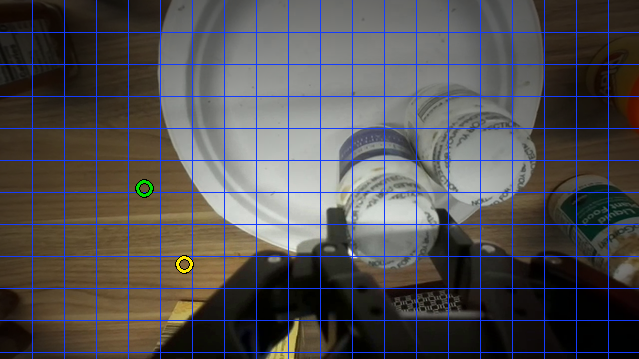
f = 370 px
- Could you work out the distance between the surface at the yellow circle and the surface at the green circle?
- Close to 0.074 m.
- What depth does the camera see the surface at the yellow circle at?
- The depth is 0.307 m.
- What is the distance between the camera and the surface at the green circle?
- Roughly 0.274 m from the viewpoint.
